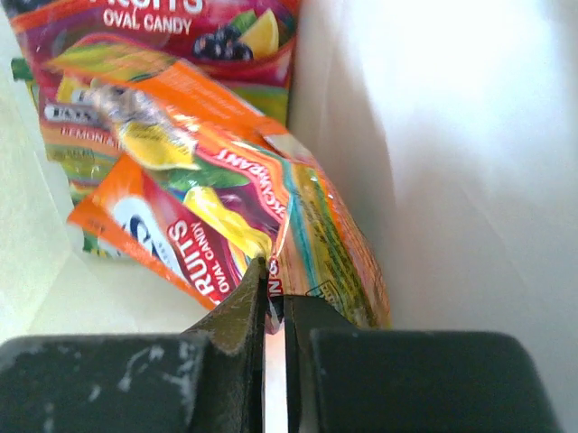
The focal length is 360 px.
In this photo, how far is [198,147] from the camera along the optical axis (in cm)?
13.8

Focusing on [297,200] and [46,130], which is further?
[46,130]

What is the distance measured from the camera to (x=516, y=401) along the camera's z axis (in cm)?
3.0

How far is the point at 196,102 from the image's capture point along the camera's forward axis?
142mm

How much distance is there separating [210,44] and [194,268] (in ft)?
0.324

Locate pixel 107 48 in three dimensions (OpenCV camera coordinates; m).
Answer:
(-0.077, -0.073, 0.148)

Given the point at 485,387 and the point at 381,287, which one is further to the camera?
the point at 381,287

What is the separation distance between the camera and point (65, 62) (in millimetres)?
147

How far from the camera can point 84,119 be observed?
16.4 centimetres

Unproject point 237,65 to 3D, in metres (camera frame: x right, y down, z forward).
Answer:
(-0.023, -0.071, 0.162)

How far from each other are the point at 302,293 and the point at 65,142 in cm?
14.5

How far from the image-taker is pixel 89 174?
183mm

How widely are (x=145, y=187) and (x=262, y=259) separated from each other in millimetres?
69

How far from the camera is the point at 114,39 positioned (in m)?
0.149

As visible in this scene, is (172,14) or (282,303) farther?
(172,14)

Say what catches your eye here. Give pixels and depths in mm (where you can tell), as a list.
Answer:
- dark pink packet (172, 41): 153 mm
- orange packet (225, 207): 134 mm
- white inner wall (452, 136)

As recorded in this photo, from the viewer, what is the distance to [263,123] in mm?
139

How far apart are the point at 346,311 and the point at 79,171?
0.511ft
